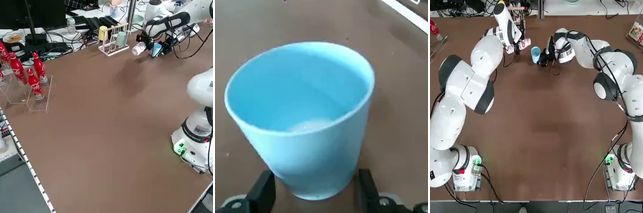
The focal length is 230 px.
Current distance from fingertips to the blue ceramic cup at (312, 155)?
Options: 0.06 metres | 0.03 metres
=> 0.06 metres
